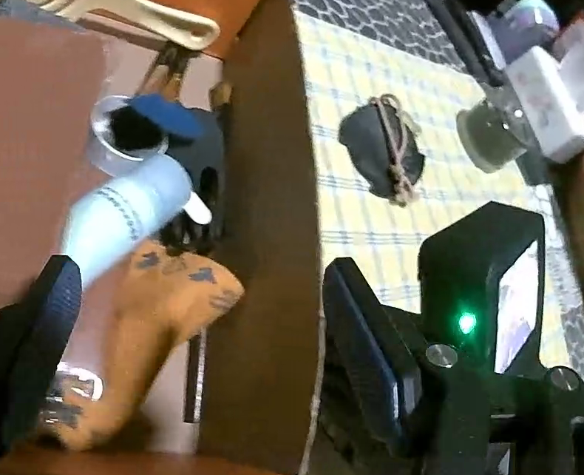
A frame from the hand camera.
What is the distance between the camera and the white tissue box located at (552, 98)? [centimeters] 60.2
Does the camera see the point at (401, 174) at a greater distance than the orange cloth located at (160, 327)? Yes
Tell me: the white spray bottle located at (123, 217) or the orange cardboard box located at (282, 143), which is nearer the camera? white spray bottle
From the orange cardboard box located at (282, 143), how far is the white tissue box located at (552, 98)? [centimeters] 57.0
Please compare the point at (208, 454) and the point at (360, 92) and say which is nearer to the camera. point at (208, 454)
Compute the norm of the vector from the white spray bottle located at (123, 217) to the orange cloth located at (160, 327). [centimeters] 5.4
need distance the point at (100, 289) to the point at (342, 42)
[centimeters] 36.8
